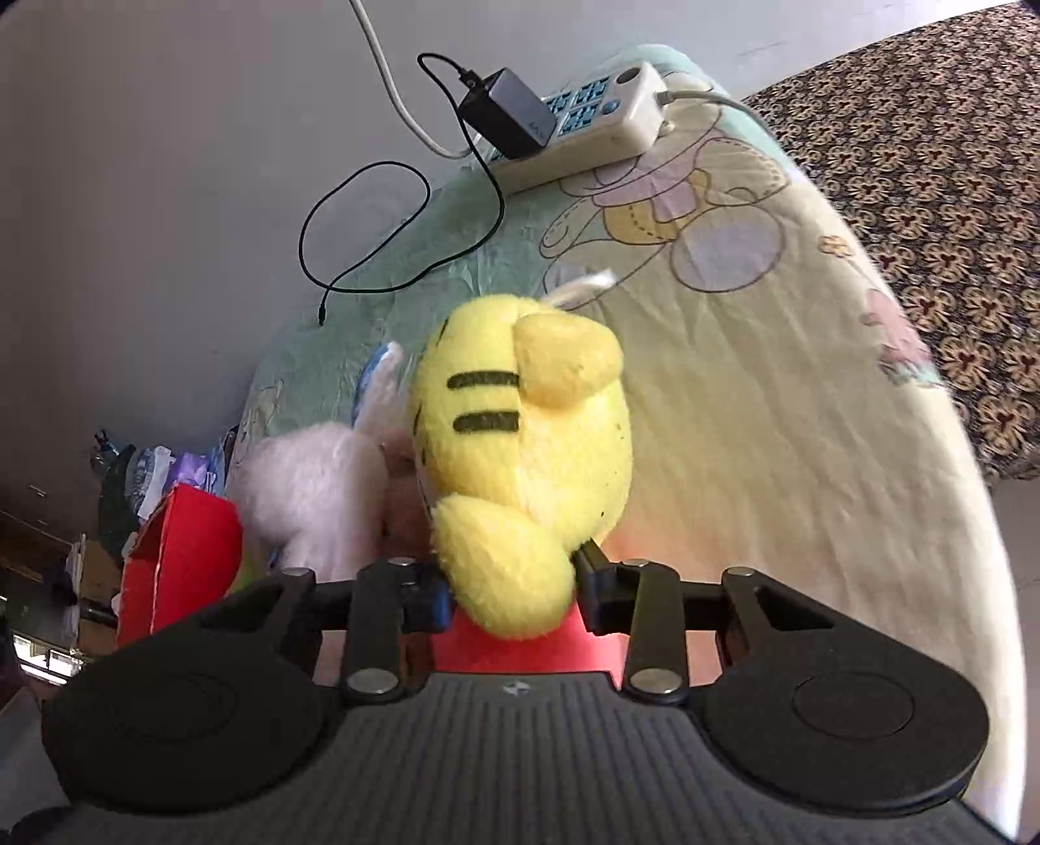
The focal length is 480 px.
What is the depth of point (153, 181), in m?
0.45
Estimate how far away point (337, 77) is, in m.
0.40
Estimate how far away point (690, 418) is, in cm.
20.7
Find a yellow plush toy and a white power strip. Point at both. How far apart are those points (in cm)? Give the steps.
Yellow plush toy: at (518, 400), depth ~ 11.6 cm
White power strip: at (608, 118), depth ~ 29.5 cm
Gap in the image plane ~ 22.2 cm
Depth gap = 29.5 - 11.6 = 17.9 cm
Straight-line distance = sqrt(gap in the image plane**2 + depth gap**2) = sqrt(22.2**2 + 17.9**2) = 28.5 cm
